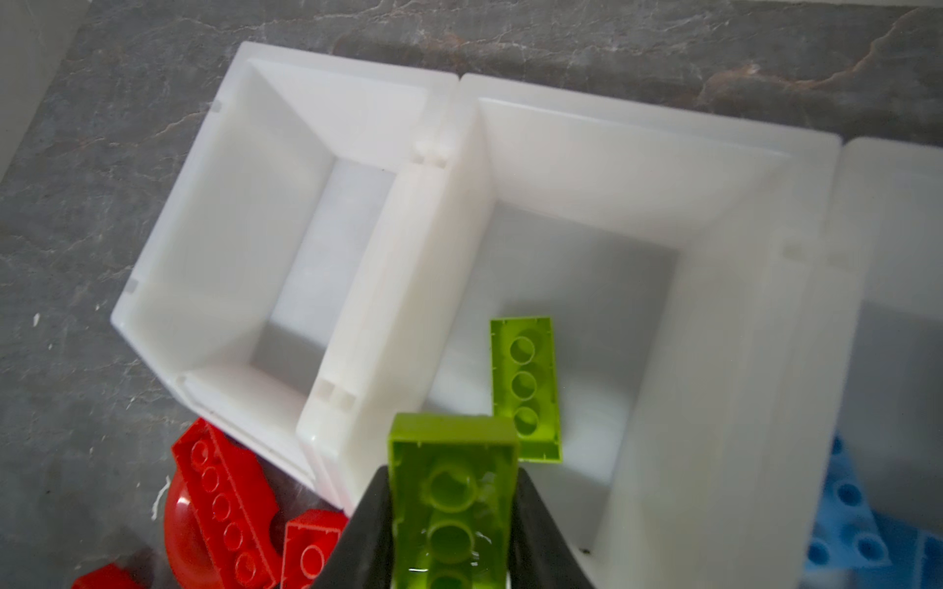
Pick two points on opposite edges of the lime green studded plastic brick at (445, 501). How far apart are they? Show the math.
Actual size ≈ 2.8 cm
Endpoints: (392, 501), (512, 501)
Size in pixels = 512 - 392 = 120 px
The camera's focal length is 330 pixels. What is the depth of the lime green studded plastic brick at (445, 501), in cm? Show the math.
Distance from the camera = focal length · actual size / size in pixels = 330 · 2.8 / 120 = 7.7 cm
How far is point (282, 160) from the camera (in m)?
0.19
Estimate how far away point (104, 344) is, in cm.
25.7
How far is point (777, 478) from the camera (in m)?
0.08
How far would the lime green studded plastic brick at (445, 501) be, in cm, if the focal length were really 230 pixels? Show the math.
Distance from the camera = focal length · actual size / size in pixels = 230 · 2.8 / 120 = 5.4 cm
